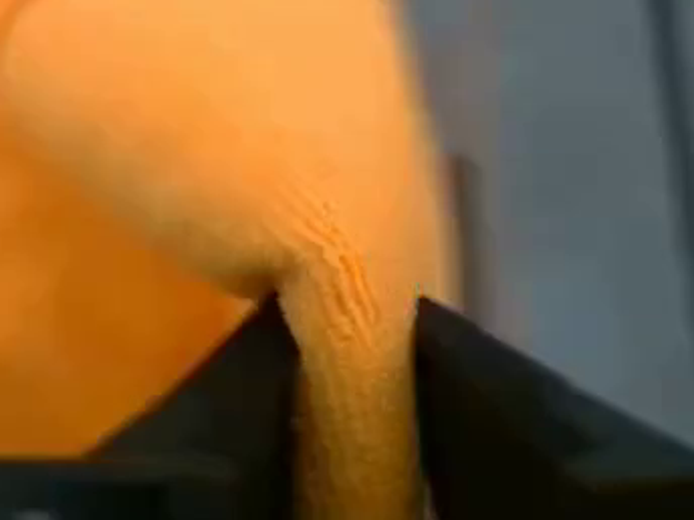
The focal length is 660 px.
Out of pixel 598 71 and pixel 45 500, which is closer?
pixel 45 500

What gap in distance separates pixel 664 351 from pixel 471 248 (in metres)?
0.127

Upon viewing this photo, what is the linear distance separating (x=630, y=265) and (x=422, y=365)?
11.05 inches

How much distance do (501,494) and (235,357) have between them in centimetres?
3.4

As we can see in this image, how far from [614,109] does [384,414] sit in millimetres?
299

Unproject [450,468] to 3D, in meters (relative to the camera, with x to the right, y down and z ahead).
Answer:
(0.012, 0.025, 0.082)

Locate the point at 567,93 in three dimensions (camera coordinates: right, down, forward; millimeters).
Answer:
(104, -80, 321)

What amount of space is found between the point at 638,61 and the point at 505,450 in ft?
1.081

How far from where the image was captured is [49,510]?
0.035m

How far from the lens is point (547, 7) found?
31.7 centimetres

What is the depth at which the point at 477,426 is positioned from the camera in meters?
0.074

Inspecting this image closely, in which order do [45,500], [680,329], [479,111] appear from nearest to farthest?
1. [45,500]
2. [479,111]
3. [680,329]

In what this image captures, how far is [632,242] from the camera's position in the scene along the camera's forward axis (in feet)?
1.113

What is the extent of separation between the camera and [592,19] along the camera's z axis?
0.330 meters

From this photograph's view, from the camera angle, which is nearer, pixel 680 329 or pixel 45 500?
pixel 45 500

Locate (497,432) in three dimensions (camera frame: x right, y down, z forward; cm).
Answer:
(1.5, 1.8, 7.0)

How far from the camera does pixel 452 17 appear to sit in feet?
0.956

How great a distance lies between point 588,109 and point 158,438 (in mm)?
310

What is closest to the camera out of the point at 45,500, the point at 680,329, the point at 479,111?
the point at 45,500

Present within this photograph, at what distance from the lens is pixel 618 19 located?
13.36 inches

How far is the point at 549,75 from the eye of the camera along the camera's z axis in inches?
12.45

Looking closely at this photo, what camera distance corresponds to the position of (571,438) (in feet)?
0.219
